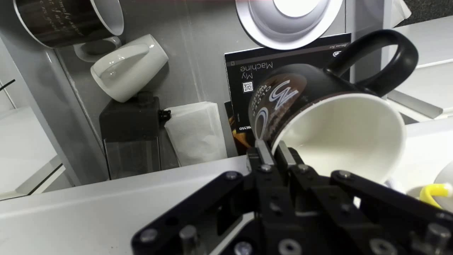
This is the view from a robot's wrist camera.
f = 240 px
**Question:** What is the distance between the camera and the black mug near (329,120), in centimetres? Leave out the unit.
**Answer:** 20.9

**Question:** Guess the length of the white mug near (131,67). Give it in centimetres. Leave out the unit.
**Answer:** 10.7

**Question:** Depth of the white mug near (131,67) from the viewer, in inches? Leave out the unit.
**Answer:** 13.9

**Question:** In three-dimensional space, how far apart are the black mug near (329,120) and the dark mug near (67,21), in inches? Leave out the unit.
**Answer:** 13.2

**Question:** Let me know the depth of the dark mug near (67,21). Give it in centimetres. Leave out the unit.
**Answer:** 31.1

